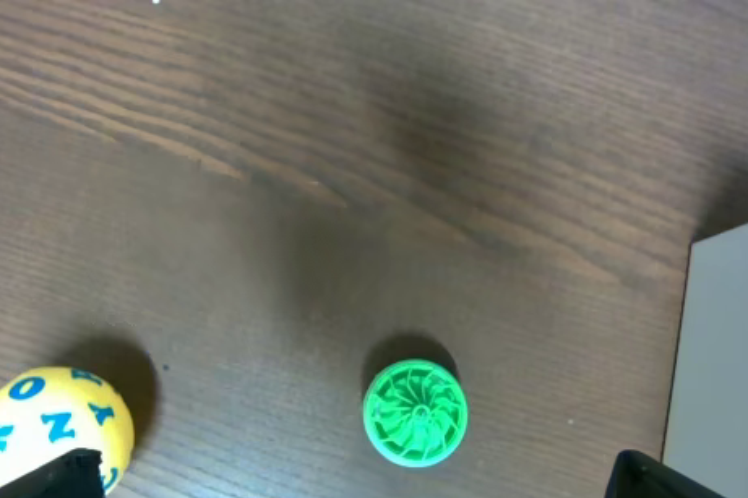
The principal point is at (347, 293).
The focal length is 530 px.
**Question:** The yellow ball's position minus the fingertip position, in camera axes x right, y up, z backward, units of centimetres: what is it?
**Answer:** (-11.9, -1.6, -12.0)

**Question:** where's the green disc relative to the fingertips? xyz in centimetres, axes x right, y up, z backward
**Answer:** (3.3, -2.2, -16.1)

